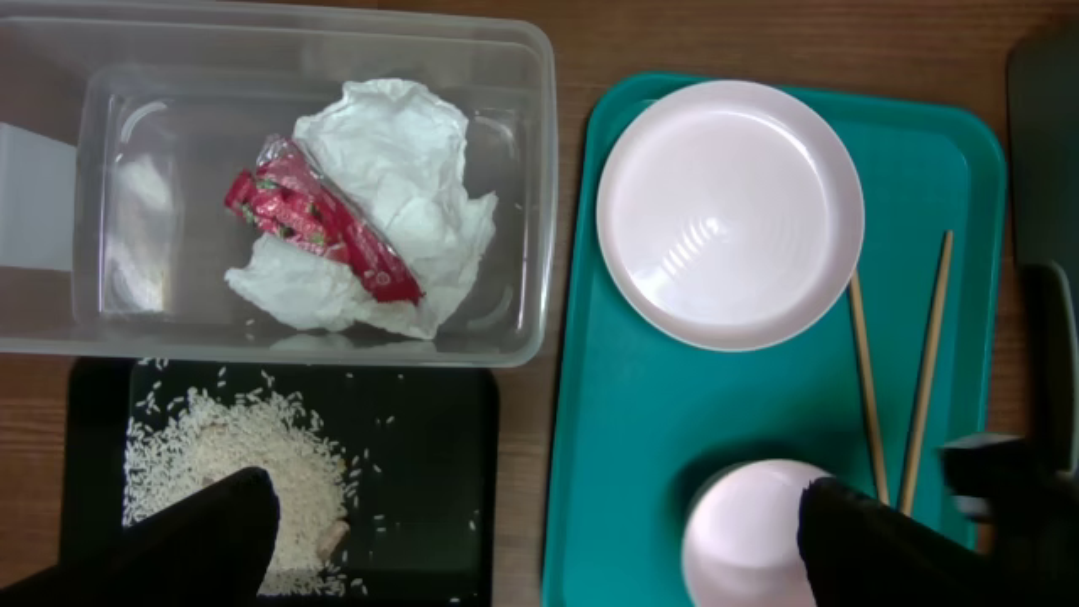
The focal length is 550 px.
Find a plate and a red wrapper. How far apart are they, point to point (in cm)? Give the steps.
Plate: pixel (732, 211), depth: about 39.2 cm
Red wrapper: pixel (282, 199), depth: about 34.6 cm
Offset across the image: about 30.1 cm
Depth offset = 39.2 - 34.6 = 4.6 cm
Straight-line distance = sqrt(offset across the image^2 + depth offset^2) = sqrt(30.1^2 + 4.6^2) = 30.4 cm
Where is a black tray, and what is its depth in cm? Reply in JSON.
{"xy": [422, 564], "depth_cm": 38.2}
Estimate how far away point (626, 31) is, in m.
0.397
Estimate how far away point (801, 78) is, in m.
0.402
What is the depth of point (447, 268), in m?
0.363
